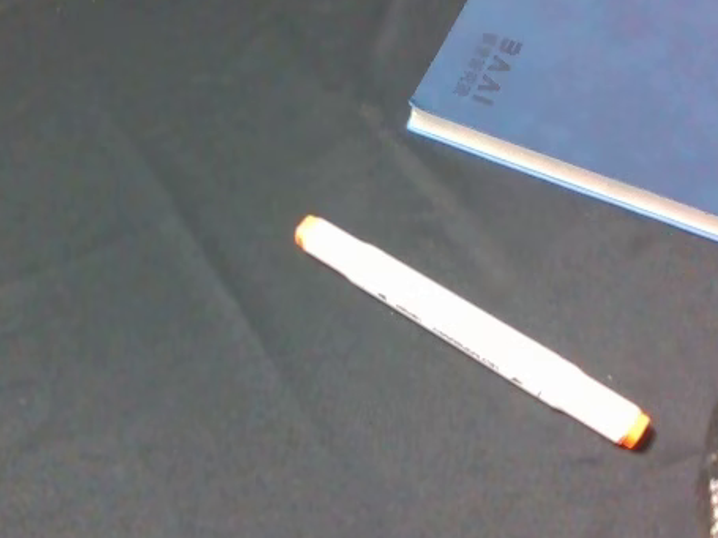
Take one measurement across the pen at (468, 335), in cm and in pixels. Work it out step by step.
Real size ≈ 1.8 cm
Endpoints: (460, 350), (484, 311)
Size in pixels = sqrt((484 - 460)^2 + (350 - 311)^2) = 46 px
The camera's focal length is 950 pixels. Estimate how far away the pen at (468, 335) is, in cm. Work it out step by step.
Depth = focal length * real size / size in pixels = 950 * 1.8 / 46 = 37.2 cm
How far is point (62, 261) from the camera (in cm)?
41.9
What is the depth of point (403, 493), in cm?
35.2
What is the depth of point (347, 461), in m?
0.360
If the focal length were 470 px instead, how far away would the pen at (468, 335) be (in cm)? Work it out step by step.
Depth = focal length * real size / size in pixels = 470 * 1.8 / 46 = 18.4 cm
